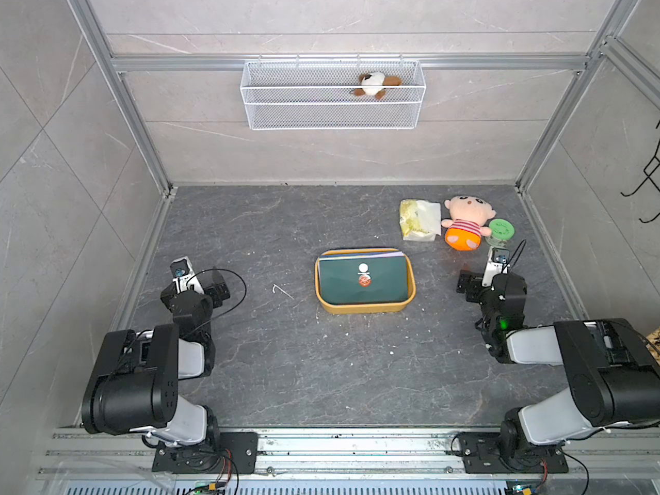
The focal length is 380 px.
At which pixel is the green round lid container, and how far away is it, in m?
(502, 230), 1.049 m
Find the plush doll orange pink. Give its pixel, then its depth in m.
(465, 228), 1.043 m
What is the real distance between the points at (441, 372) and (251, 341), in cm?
44.5
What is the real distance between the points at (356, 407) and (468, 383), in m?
0.257
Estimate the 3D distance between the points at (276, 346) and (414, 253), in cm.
45.2
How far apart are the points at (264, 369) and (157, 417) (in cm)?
43.5
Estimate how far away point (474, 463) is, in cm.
73.4
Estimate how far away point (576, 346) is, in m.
0.488
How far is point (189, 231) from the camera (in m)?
1.117
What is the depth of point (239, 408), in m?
0.810
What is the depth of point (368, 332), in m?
0.912
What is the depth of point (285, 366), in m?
0.862
